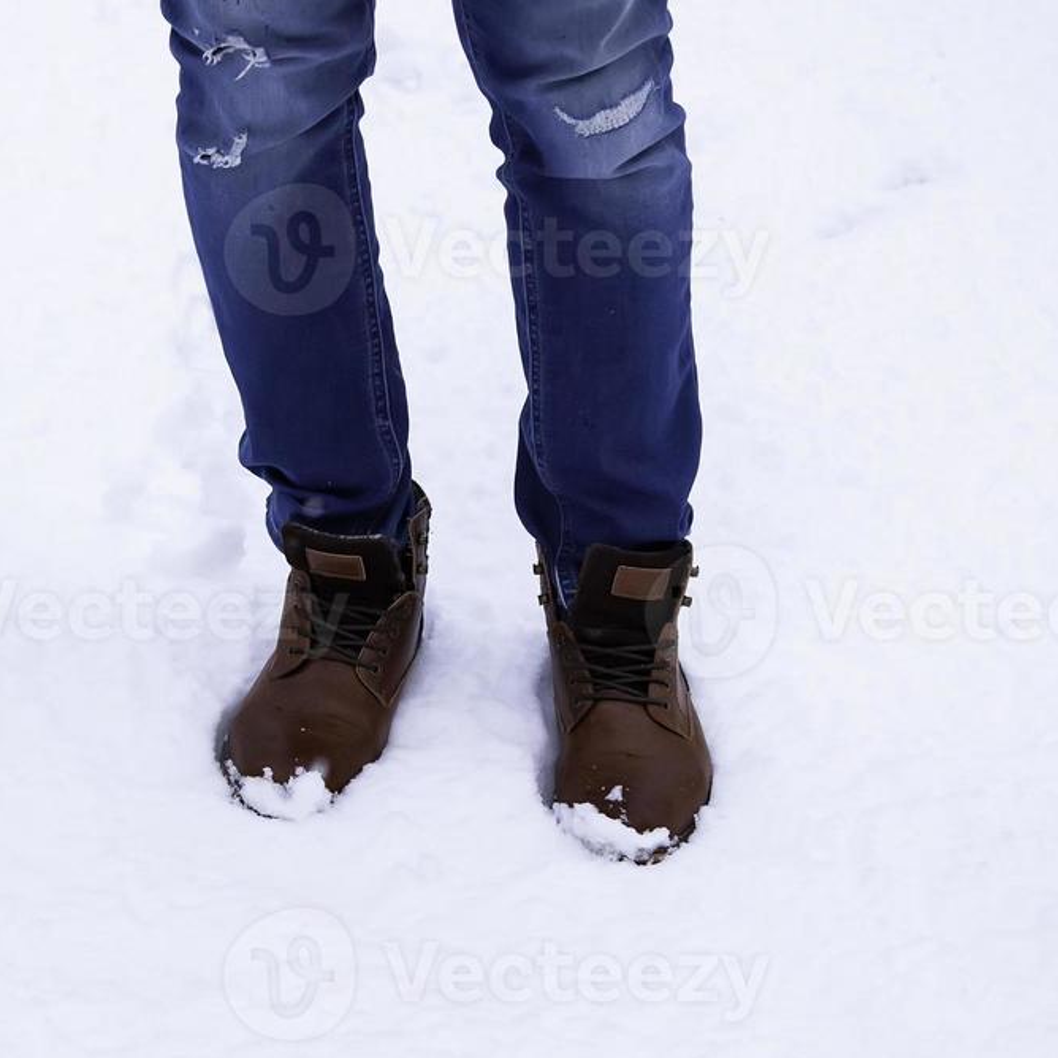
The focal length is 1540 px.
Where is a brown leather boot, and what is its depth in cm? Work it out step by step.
Location: (626, 704)
Edges: (616, 550), (635, 859)
Size in pixels = sqrt((635 - 616)**2 + (859 - 550)**2) = 310 px
True size ~ 22.0 cm
Distance = focal length * true size / size in pixels = 1540 * 22.0 / 310 = 109.3 cm
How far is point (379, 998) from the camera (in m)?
1.042
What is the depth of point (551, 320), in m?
0.984
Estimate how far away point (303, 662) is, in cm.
113.0
